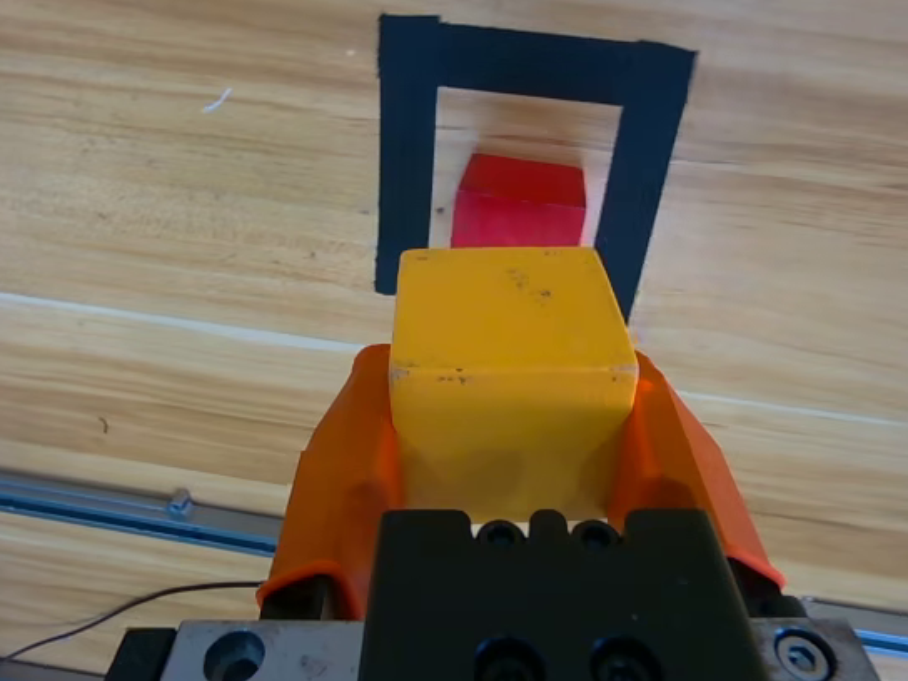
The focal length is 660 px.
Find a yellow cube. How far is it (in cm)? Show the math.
Pixel: (513, 366)
Endpoints: (391, 384), (635, 384)
Size in pixels = 635 - 391 = 244 px
Real size ≈ 4.5 cm
Depth = focal length * real size / size in pixels = 660 * 4.5 / 244 = 12.2 cm
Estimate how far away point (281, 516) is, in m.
0.343
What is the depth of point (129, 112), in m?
0.239
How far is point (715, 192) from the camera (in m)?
0.229
